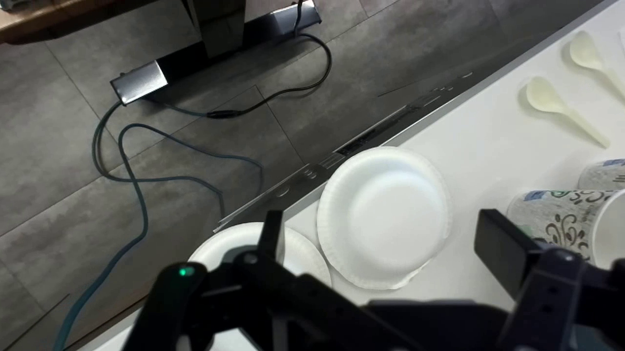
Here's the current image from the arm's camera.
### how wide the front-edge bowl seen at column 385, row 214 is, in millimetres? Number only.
147

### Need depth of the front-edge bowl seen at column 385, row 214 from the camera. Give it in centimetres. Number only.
34.3

